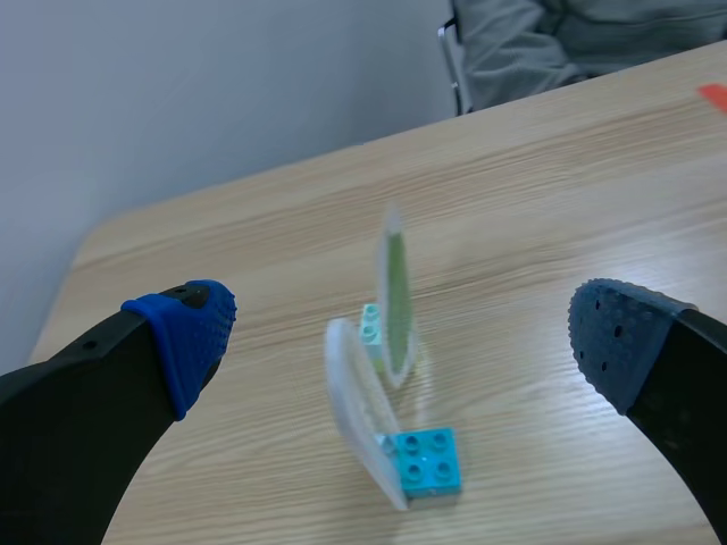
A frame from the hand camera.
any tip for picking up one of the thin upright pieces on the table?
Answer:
Pinch it gently across its flat faces so it doesn't tip over or bend.
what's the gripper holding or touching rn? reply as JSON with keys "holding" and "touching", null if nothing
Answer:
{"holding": null, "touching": null}
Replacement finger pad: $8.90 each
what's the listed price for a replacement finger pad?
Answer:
$8.90 each
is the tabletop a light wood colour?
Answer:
Yes, it has a light wood-grain finish.
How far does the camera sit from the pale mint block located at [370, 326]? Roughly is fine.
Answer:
12 inches.
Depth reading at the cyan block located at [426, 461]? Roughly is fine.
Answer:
10 inches.
